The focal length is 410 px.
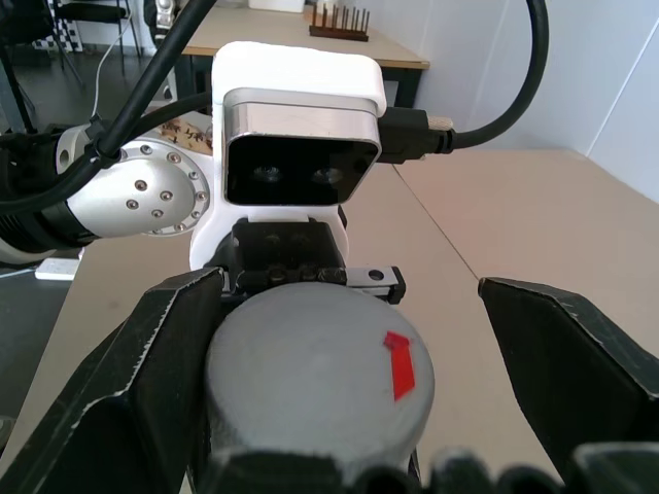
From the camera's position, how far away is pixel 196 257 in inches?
6.29

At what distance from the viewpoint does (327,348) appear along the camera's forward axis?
0.08 metres

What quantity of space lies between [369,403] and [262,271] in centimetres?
6.3

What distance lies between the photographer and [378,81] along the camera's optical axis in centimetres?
11.1

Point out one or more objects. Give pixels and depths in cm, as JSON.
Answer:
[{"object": "lid", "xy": [318, 382], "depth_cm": 7.8}]

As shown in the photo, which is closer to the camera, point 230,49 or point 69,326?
point 230,49

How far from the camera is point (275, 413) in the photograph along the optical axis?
0.07 meters

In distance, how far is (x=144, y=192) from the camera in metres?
0.20

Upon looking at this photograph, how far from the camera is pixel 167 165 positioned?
0.20m

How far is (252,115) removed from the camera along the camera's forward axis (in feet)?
0.32

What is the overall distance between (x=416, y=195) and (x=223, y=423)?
1.760 feet

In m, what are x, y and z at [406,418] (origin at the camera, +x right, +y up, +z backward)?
(0.015, -0.032, -0.075)

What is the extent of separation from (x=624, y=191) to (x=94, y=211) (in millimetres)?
817

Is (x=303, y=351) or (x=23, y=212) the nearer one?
(x=303, y=351)

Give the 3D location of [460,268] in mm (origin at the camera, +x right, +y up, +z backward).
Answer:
(153, -24, -454)

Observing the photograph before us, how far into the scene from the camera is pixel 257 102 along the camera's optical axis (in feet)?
0.33

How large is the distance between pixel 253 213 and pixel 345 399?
0.279 feet

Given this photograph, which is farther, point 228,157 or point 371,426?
point 228,157
